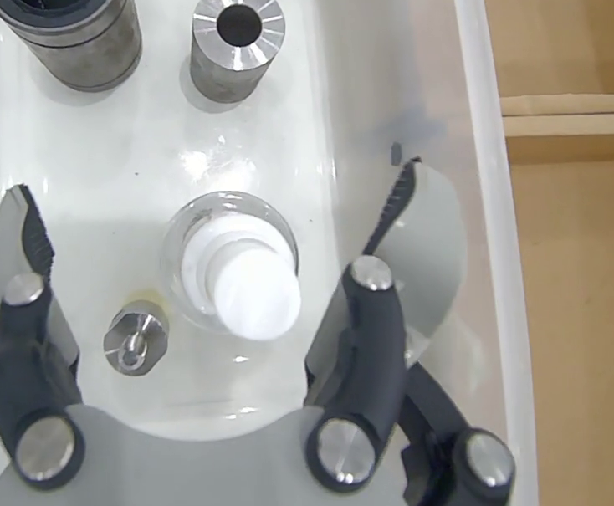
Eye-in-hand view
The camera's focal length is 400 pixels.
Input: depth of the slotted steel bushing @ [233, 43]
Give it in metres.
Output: 0.154 metres
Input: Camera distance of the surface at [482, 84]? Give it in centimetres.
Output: 12.6 centimetres
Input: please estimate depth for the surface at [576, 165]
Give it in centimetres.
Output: 25.2 centimetres
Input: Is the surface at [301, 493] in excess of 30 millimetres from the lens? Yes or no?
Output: Yes
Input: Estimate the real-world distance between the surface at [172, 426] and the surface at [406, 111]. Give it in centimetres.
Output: 18.3 centimetres
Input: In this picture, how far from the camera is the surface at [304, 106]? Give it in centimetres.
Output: 20.7 centimetres
